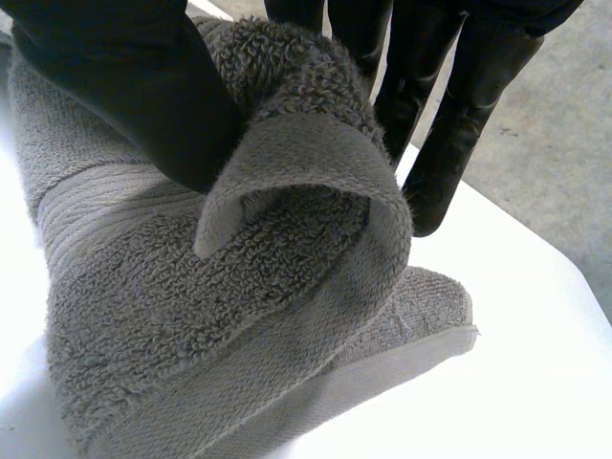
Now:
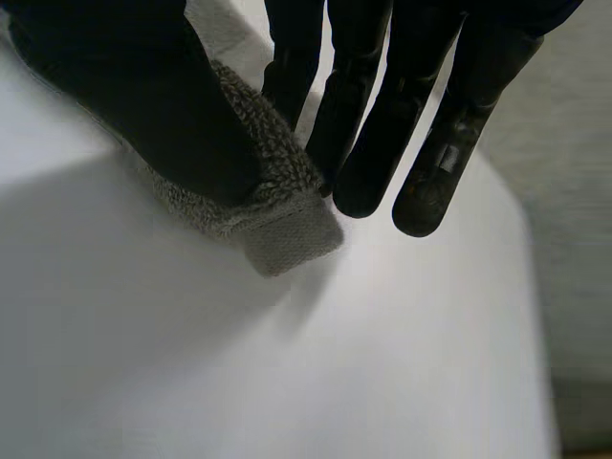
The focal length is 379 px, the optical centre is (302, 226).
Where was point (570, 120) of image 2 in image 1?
[595, 176]
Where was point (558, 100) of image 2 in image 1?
[578, 162]
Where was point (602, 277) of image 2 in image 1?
out of view
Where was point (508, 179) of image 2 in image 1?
[552, 239]
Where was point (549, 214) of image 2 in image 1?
[605, 265]
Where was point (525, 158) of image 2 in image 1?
[563, 217]
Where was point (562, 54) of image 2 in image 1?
[568, 124]
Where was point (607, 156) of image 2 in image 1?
out of view
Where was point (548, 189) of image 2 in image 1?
[596, 242]
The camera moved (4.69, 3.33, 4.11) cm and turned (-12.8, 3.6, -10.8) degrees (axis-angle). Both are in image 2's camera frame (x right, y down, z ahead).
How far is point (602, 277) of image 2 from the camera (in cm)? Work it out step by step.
Match in image 1: out of view, so can't triangulate
Estimated depth: about 64.4 cm
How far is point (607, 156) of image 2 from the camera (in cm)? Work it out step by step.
Match in image 1: out of view, so can't triangulate
Estimated depth: about 56.5 cm
